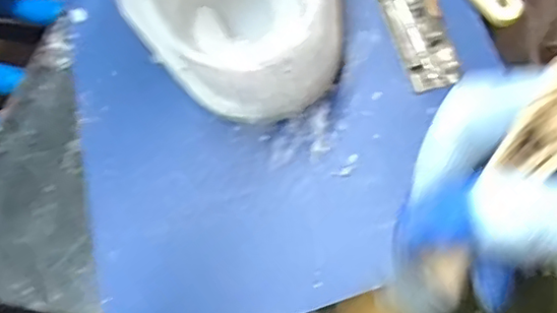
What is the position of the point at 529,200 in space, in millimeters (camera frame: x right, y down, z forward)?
(75, 13, 177)

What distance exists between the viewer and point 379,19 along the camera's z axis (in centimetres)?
39.5

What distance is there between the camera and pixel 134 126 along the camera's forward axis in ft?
1.32

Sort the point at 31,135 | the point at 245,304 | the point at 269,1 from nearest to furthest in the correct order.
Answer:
the point at 245,304, the point at 269,1, the point at 31,135

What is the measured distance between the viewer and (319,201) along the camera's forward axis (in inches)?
13.92

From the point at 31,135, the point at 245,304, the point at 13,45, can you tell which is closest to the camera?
the point at 245,304

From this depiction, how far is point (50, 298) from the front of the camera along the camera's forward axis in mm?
370

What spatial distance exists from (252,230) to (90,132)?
0.407ft

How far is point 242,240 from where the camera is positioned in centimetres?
35.9

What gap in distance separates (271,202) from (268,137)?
0.131 ft

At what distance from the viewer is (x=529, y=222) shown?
6.92 inches

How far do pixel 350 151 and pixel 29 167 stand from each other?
200 millimetres

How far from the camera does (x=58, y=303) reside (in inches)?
14.45

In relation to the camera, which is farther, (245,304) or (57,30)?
(57,30)

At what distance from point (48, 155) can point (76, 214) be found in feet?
0.16

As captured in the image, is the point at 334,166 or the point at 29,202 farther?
the point at 29,202

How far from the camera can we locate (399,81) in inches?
14.67

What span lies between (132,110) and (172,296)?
124mm

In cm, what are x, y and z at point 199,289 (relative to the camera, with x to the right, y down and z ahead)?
(-4.1, 7.1, 34.9)

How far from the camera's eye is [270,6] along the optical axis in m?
0.37

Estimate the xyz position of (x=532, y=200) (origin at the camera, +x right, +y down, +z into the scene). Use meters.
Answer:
(0.076, 0.013, 0.176)

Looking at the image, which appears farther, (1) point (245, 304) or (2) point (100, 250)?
(2) point (100, 250)

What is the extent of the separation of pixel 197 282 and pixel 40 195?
4.70 inches
